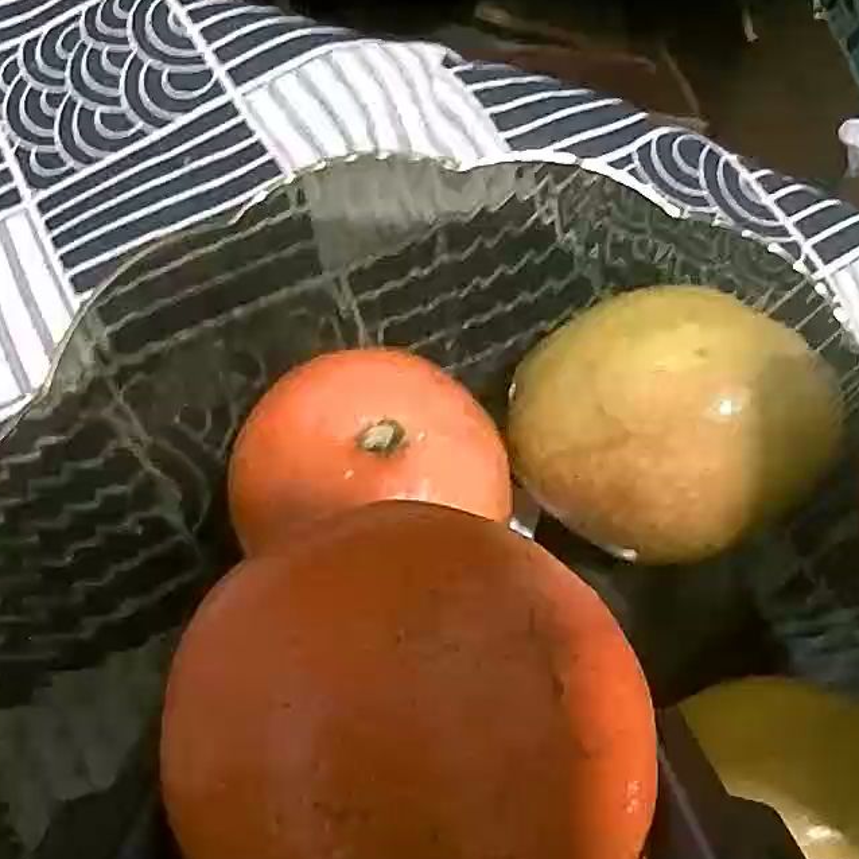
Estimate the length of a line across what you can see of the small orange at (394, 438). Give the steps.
Physical span ≈ 5.7 cm
Endpoints: (230, 459), (493, 426)
Apparent span = √((493 − 230)² + (459 − 426)²) = 265 px
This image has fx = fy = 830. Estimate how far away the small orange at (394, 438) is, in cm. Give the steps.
Depth = focal length × physical span / apparent span = 830 × 5.7 / 265 = 17.9 cm
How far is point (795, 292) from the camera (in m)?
0.204
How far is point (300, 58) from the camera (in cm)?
23.9
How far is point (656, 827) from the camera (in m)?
0.094
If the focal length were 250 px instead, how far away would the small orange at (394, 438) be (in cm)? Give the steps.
Depth = focal length × physical span / apparent span = 250 × 5.7 / 265 = 5.4 cm
